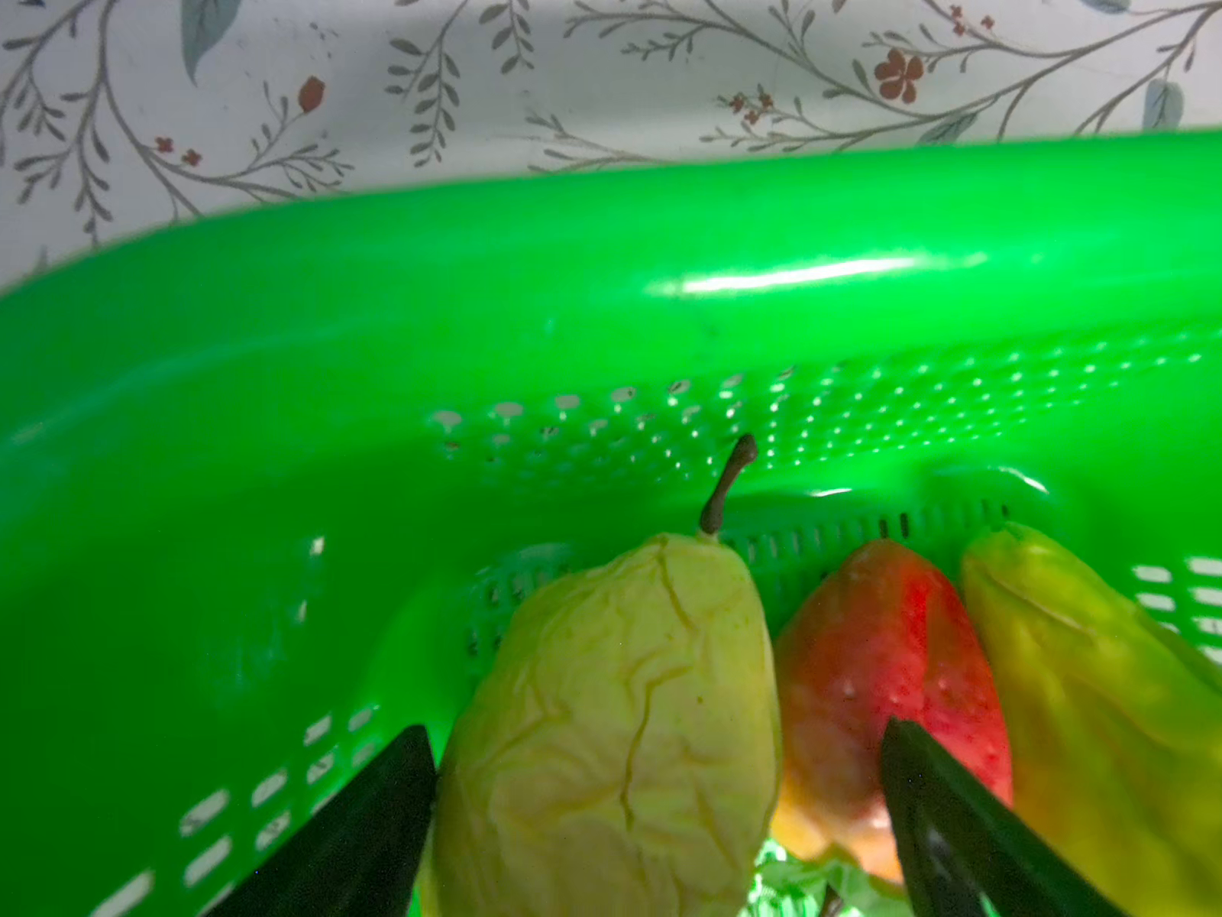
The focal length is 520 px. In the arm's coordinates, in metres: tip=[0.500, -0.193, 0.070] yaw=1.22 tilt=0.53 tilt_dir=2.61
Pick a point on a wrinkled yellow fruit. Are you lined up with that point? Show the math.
Wrinkled yellow fruit: pixel (608, 785)
Spot straight below the gripper: (652, 756)
Offset right in the picture ~ -0.009 m
Offset up in the picture ~ 0.006 m (measured in the arm's xy plane; from this camera angle, the point appears below the landing spot)
Picture right, in the arm's axes = (cos(yaw), sin(yaw)) = (cos(1.22), sin(1.22)) = (0.344, 0.939)
Picture up, in the arm's axes = (-sin(yaw), cos(yaw)) = (-0.939, 0.344)
Move = offset right * picture right + offset up * picture up = -0.009 * (0.344, 0.939) + 0.006 * (-0.939, 0.344) = (-0.009, -0.006) m
Target = tip + move = (0.500, -0.193) + (-0.009, -0.006) = (0.491, -0.199) m
Length of the move = sqrt((-0.009)**2 + (-0.006)**2) = 0.011 m
Lined up (within 0.02 m)? 0.011 < 0.02, so yes
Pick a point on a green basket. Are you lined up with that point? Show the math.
Green basket: pixel (353, 335)
Spot straight below the gripper: (652, 756)
Offset right in the picture ~ -0.035 m
Offset up in the picture ~ 0.061 m
Picture right, in the arm's axes = (cos(yaw), sin(yaw)) = (cos(1.22), sin(1.22)) = (0.344, 0.939)
Picture up, in the arm's axes = (-sin(yaw), cos(yaw)) = (-0.939, 0.344)
Move = offset right * picture right + offset up * picture up = -0.035 * (0.344, 0.939) + 0.061 * (-0.939, 0.344) = (-0.069, -0.012) m
Target = tip + move = (0.500, -0.193) + (-0.069, -0.012) = (0.431, -0.205) m
Length of the move = sqrt((-0.069)**2 + (-0.012)**2) = 0.070 m
Lined up (within 0.02 m)? 0.070 >= 0.02, so no
